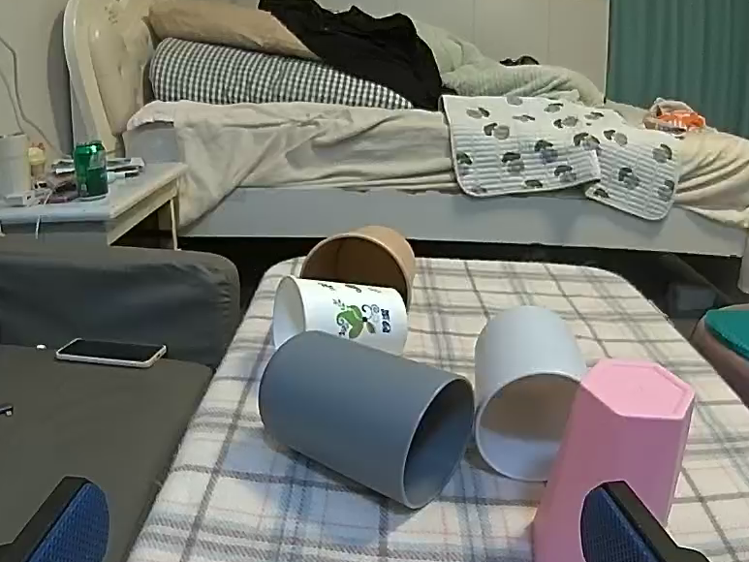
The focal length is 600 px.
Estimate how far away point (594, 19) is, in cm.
264.2
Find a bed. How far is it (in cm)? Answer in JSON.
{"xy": [443, 158], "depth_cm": 154.0}
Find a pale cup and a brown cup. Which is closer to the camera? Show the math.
Pale cup: pixel (525, 391), depth ≈ 32.2 cm
Brown cup: pixel (360, 260), depth ≈ 47.6 cm
Depths: 32.2 < 47.6
Answer: pale cup
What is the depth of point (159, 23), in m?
1.737
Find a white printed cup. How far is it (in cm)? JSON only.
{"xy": [341, 313], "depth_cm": 40.3}
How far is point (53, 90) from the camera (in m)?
1.413
